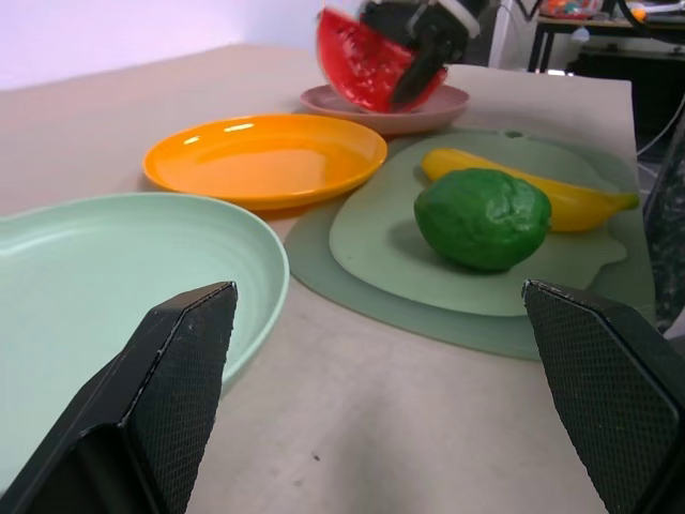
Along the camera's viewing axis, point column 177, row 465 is 67 mm out.
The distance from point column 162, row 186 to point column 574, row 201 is 269 mm.
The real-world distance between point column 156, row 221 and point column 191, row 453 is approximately 220 mm.
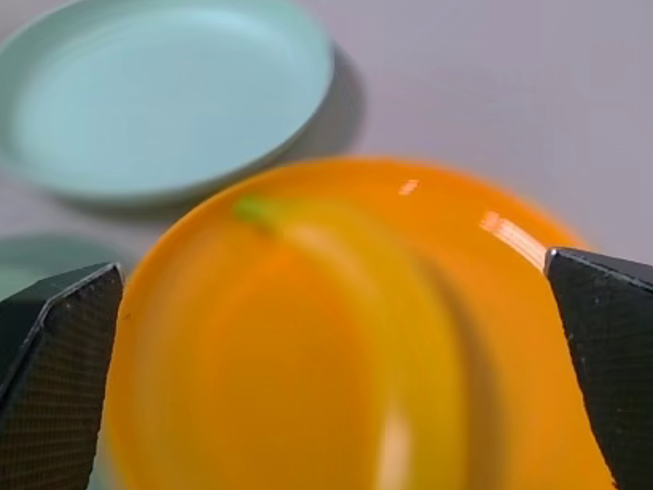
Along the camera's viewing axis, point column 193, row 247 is 257 mm out.
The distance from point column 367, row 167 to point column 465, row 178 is 43 mm.
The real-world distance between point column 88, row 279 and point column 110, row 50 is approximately 334 mm.
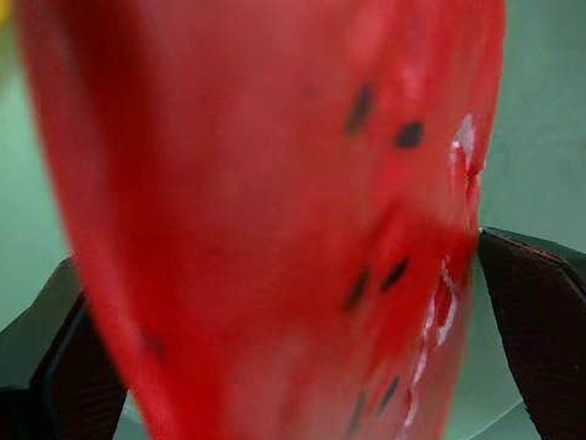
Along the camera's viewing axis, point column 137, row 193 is 74 mm out.
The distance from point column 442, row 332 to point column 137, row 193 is 63 mm.
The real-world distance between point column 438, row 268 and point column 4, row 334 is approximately 74 mm.
